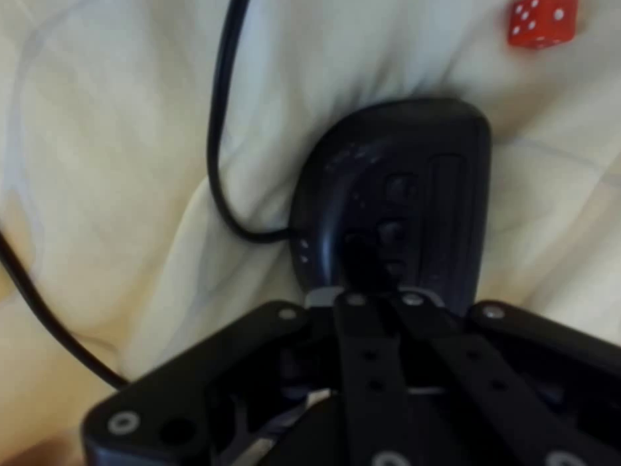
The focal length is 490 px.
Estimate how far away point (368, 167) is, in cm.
15.2
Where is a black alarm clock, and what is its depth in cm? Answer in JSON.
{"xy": [412, 140], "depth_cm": 15.2}
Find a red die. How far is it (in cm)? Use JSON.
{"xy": [542, 20], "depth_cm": 16.6}
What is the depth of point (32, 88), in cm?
15.5
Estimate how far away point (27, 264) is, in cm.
17.3
